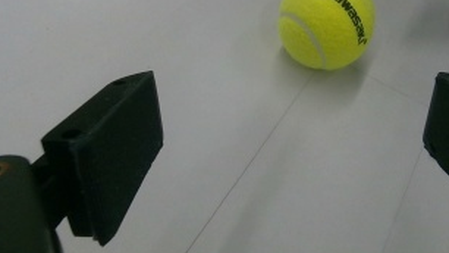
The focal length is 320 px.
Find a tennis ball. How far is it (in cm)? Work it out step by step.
Pixel: (326, 24)
Opposite edges: (279, 20), (373, 20)
Apparent span = 373 − 279 = 94 px
True span ≈ 6.2 cm
Depth = focal length × true span / apparent span = 320 × 6.2 / 94 = 21.1 cm
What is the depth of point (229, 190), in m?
0.19
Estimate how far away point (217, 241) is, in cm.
17.3
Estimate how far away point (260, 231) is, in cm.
17.8
